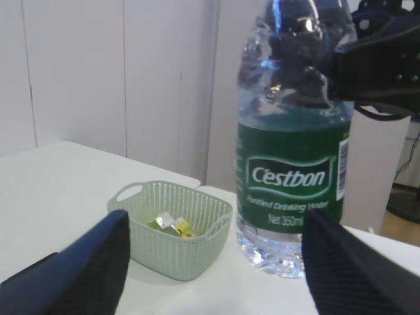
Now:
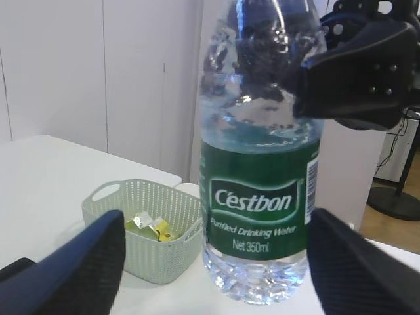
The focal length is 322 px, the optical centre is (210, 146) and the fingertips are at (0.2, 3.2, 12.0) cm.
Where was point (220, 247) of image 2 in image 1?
[255, 222]
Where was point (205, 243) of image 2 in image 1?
[240, 220]
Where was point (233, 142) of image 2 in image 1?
[270, 122]
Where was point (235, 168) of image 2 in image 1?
[272, 147]
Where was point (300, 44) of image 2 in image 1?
[334, 33]
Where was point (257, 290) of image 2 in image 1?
[290, 263]
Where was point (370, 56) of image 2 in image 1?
[396, 46]
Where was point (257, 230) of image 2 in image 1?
[292, 204]
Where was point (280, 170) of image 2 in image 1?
[314, 147]
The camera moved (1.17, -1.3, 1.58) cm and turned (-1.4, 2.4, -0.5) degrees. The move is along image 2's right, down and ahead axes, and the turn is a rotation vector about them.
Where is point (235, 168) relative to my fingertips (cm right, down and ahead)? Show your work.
In image 1: (272, 147)
Lens distortion: small
With the camera's turn undone = (272, 147) rotated by (1.4, -2.4, 0.5) degrees = (258, 140)
Parallax in y = 140 - 168 = -28 px
Pixels from centre = 140 - 146 = -6 px
Depth = (focal length * move down - pixels from centre * move ahead) / parallax = (322 * (-1.3) - (-6) * 1.58) / (-28) = (-418.6 - (-9.48)) / (-28) = -409.12 / (-28) = 14.6 cm
Right of the camera = (x - centre x) * depth / focal length = (235 - 210) * 14.6 / 322 = 1.1 cm
Down from the camera = (y - centre y) * depth / focal length = (168 - 146) * 14.6 / 322 = 1.0 cm
Offset = (right, down, depth) - fingertips = (1.1, 1.0, 14.6) - (0.2, 3.2, 12.0) = (0.9, -2.2, 2.6) cm
Between the fingers? no
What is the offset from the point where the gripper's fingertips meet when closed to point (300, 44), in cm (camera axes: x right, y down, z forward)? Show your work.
In image 1: (334, 33)
Lens distortion: small, but the shift is too small to rely on once the turn is undone
Depth by eye ~ 15.4 cm
Right of the camera = (x - centre x) * depth / focal length = (300 - 210) * 15.4 / 322 = 4.3 cm
Down from the camera = (y - centre y) * depth / focal length = (44 - 146) * 15.4 / 322 = -4.9 cm
Offset = (right, down, depth) - fingertips = (4.3, -4.9, 15.4) - (0.2, 3.2, 12.0) = (4.1, -8.1, 3.4) cm
Between the fingers? no
